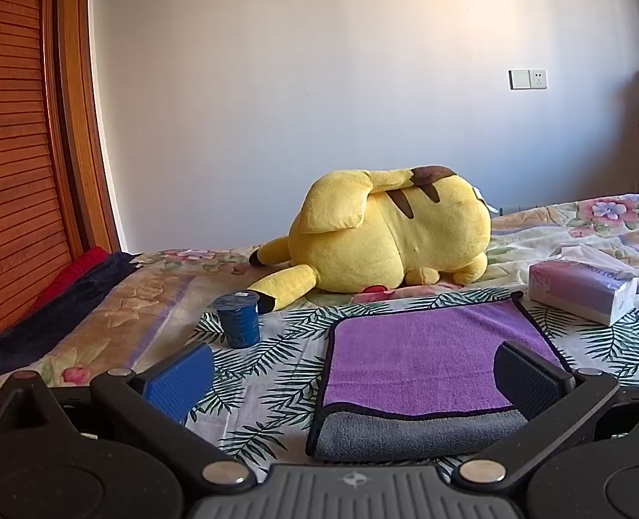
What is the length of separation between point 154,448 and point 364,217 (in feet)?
2.370

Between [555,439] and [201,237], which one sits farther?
[201,237]

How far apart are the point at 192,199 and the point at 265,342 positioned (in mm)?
1403

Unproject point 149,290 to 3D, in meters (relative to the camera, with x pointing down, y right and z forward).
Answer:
(0.064, -0.344, 0.836)

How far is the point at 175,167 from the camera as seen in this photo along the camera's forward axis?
1.839 meters

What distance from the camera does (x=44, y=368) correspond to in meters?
0.537

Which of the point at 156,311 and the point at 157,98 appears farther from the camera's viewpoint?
the point at 157,98

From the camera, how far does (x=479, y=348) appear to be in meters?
0.513

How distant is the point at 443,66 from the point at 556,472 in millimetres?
1819

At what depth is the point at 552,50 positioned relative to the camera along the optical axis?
1523mm

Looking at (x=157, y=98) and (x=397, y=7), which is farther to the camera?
(x=157, y=98)

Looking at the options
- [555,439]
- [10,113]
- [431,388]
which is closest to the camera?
[555,439]

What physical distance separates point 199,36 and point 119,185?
0.772 meters

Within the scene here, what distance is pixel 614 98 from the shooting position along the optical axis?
1.538 meters

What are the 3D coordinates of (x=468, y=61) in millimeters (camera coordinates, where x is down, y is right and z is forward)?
(-818, 602, 1590)

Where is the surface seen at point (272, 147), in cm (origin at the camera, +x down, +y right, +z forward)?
(-46.7, -19.9, 178.0)

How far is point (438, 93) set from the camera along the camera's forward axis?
5.404 ft

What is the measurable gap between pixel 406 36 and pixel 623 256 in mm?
1269

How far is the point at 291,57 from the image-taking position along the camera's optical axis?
165.3 centimetres

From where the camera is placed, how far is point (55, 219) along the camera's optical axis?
84.0 centimetres

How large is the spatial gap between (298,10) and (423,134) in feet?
2.440

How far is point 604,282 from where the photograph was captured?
50.1 cm

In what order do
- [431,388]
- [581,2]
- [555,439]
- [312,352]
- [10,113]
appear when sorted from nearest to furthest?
[555,439], [431,388], [312,352], [10,113], [581,2]
